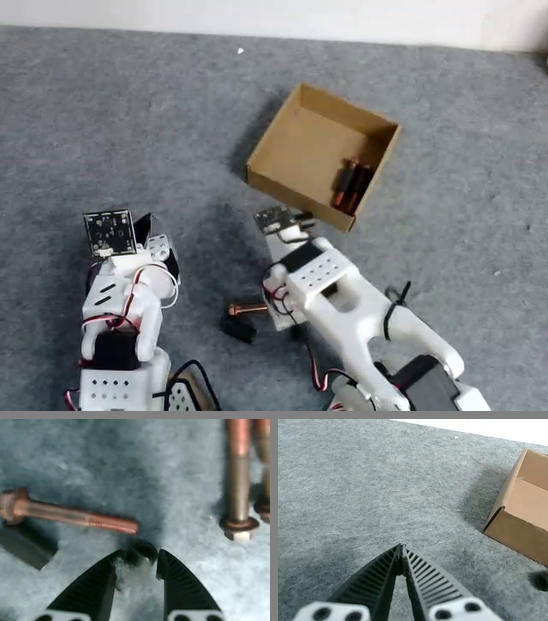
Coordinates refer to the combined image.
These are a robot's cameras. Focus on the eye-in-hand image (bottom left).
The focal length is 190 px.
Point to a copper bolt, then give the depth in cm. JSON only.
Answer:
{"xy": [71, 516], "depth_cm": 10.4}

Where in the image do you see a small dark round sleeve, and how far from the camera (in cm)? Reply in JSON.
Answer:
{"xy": [143, 549], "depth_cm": 11.5}

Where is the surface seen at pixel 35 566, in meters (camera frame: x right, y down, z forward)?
(-0.061, 0.027, 0.112)

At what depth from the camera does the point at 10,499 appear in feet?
0.313

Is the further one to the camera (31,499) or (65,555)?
(65,555)

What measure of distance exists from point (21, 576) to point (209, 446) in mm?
146

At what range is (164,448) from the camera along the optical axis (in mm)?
96

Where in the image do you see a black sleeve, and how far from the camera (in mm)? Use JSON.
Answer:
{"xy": [27, 545], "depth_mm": 108}

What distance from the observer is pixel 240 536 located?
0.103 metres

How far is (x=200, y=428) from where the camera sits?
0.092 meters

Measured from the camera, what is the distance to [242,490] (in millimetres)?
97

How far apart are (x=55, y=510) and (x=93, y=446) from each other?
1.55 inches

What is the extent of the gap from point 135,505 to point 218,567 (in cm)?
7.4

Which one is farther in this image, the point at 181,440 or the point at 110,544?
the point at 110,544

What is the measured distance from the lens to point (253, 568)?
0.133m

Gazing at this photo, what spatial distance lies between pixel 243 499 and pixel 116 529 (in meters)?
0.070

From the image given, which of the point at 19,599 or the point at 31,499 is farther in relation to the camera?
the point at 19,599

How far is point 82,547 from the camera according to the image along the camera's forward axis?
0.405ft

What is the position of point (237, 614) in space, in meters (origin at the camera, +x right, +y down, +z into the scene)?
(0.080, 0.078, 0.157)

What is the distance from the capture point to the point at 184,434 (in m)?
0.093
